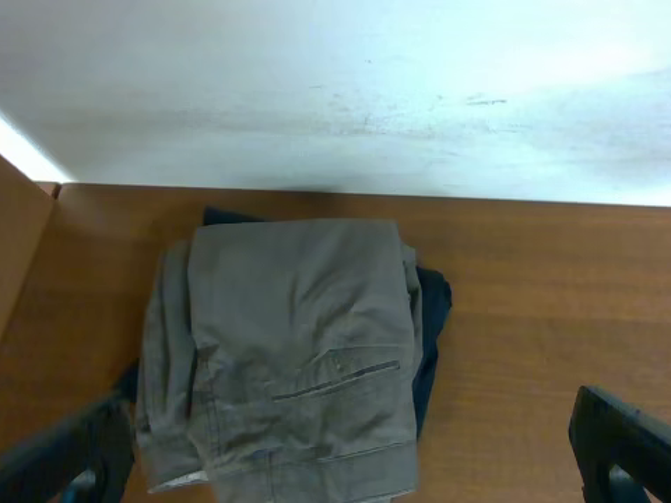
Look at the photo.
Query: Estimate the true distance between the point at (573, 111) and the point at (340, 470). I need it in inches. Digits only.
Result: 15.2
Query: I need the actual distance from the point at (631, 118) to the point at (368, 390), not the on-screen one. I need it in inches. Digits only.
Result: 13.9
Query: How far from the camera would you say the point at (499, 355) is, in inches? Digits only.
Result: 19.2
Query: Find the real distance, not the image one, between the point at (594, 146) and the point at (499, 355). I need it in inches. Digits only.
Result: 9.5
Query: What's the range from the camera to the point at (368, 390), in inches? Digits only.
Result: 15.5
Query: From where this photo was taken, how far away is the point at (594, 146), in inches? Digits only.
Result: 17.9
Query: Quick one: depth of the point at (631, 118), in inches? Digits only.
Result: 16.4
